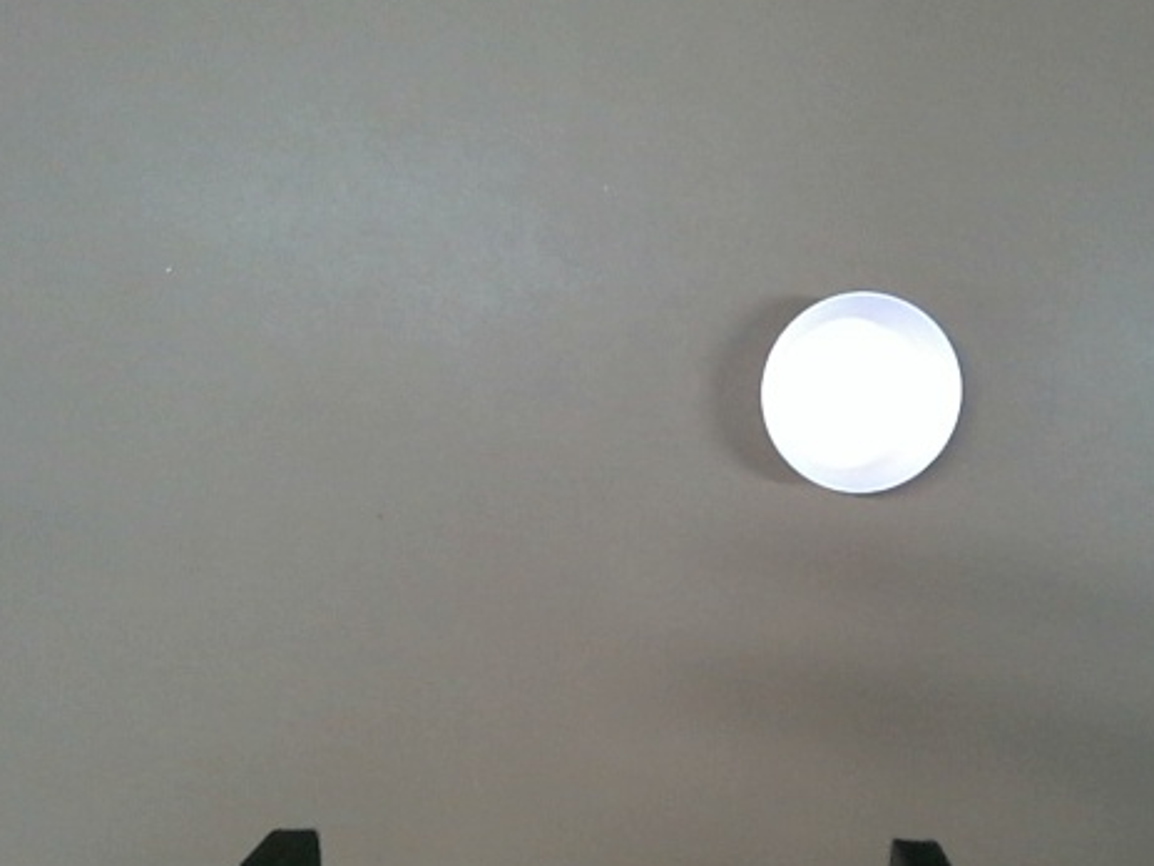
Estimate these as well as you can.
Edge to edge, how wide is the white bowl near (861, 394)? about 12.1 cm
